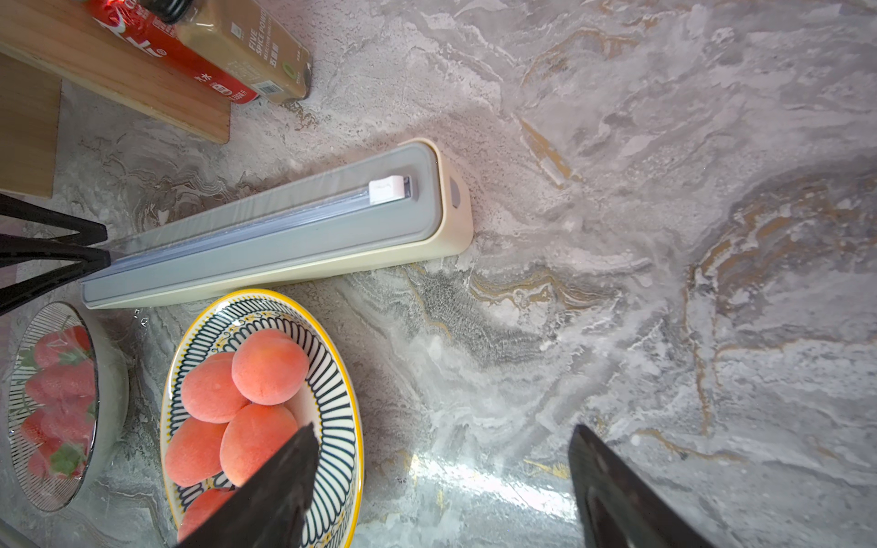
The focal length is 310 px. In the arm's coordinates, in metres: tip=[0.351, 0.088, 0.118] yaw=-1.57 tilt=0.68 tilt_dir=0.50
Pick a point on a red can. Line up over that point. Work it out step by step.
Red can: pixel (147, 27)
Where the gripper would land: (502, 375)
Error right in the image ≈ -0.223 m
Error up in the image ≈ 0.218 m
Image right, in the arm's axes = (cos(yaw), sin(yaw)) = (cos(-1.57), sin(-1.57)) = (0.001, -1.000)
Image up, in the arm's axes = (-sin(yaw), cos(yaw)) = (1.000, 0.001)
Move = error right × image right + error up × image up = -0.223 × (0.001, -1.000) + 0.218 × (1.000, 0.001) = (0.218, 0.223) m
Goal = tip + move = (0.351, 0.088) + (0.218, 0.223) = (0.569, 0.311) m
Distance to move = √(0.218² + 0.223²) = 0.312 m
Lined up before the move (within 0.02 m)? 0.312 ≥ 0.02, so no
